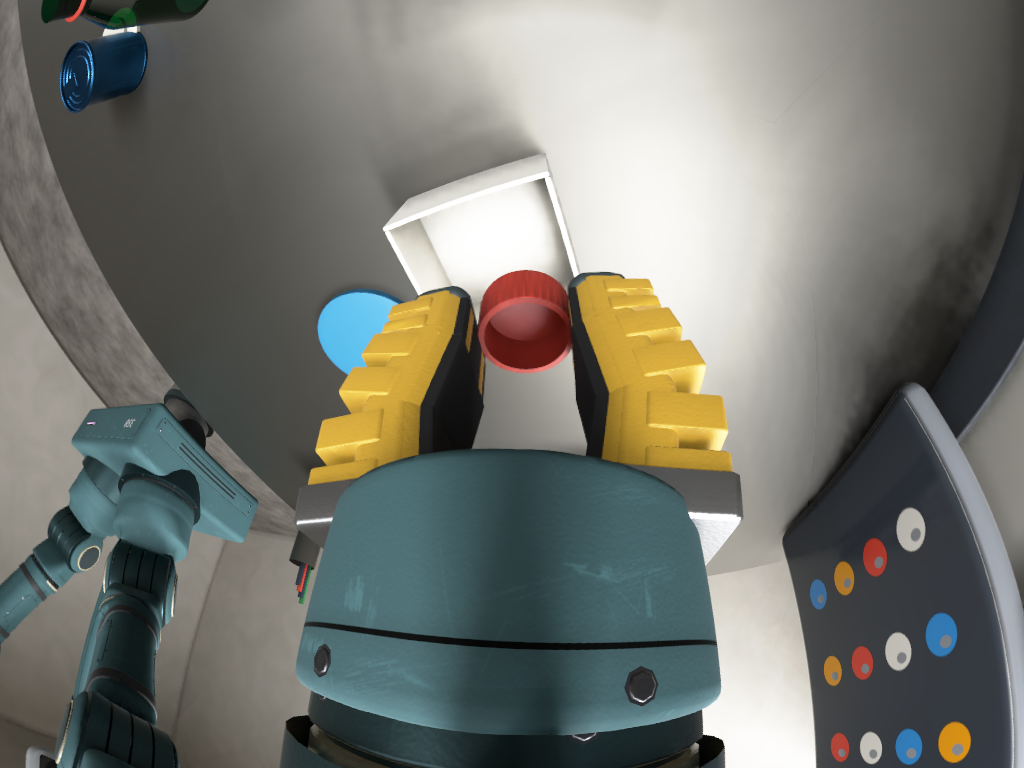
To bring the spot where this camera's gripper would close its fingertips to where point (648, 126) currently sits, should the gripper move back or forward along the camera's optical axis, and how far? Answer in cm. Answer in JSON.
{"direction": "forward", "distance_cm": 8.1}

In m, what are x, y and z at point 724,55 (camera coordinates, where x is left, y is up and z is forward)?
(-0.133, 0.205, 0.154)

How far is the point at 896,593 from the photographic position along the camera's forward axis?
27.2 centimetres

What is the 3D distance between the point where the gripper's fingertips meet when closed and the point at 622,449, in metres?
0.060

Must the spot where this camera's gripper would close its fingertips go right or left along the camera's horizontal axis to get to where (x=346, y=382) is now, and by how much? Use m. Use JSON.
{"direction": "left", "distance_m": 0.044}

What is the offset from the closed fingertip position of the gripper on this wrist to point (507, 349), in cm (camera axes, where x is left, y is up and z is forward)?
(0.5, 0.0, 2.2)

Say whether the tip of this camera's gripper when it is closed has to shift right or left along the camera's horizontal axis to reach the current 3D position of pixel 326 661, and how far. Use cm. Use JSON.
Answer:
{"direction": "left", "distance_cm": 2.4}

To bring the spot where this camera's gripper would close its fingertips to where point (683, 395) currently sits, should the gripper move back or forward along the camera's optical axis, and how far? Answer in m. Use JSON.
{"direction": "back", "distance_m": 0.047}

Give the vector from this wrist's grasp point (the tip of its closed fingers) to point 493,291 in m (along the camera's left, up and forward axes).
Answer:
(0.010, 0.017, 0.007)

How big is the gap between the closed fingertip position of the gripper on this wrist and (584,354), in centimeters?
3.3

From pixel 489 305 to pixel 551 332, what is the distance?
32 millimetres

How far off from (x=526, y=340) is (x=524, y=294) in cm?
3.3

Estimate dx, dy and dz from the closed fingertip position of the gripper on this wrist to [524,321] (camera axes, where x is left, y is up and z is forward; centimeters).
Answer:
(-0.1, 1.0, 2.2)

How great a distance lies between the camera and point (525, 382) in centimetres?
36.7

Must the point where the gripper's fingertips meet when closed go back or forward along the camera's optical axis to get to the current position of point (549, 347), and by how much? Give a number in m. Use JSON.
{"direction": "forward", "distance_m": 0.020}

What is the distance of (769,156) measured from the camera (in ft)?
0.645

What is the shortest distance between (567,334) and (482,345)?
1.12 inches

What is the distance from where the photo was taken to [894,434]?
1.072 feet

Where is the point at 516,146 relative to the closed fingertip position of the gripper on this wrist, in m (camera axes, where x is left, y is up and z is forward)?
(0.001, 0.139, 0.099)

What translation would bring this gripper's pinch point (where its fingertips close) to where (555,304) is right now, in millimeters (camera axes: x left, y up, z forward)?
(-10, 11, -2)
